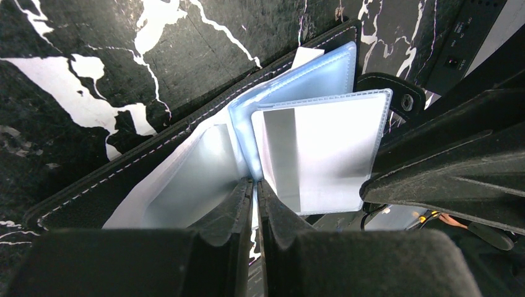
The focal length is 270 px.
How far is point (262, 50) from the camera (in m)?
0.109
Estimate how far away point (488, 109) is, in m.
0.109
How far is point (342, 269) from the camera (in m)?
0.031
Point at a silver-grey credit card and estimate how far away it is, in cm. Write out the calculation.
Location: (322, 151)
Opposite edges: (262, 164), (377, 149)
Span in the image = √((377 − 262)² + (164 − 149)²) = 116 px
Real span ≈ 5.5 cm
Distance from the camera = focal length × real span ÷ span in the image = 270 × 5.5 ÷ 116 = 12.8 cm
